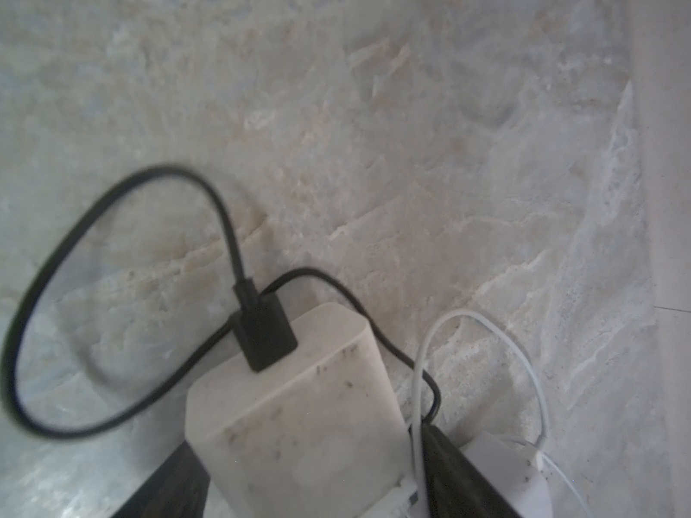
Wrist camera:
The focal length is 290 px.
**Question:** In terms of depth, which comes first from the camera: the spot at 569,97 or the spot at 318,295?
**Answer:** The spot at 318,295.

**Question:** Compare the depth of the spot at 160,20 and the spot at 362,266; which is closer to the camera?
**Answer:** The spot at 160,20.

**Question:** Checking: how far is the spot at 549,20 from my camera right now? [millimeters]
**Answer:** Approx. 147 millimeters.

**Question:** How big is the depth gap between the spot at 614,326 and the spot at 215,186? [millimeters]
**Answer:** Approx. 115 millimeters.

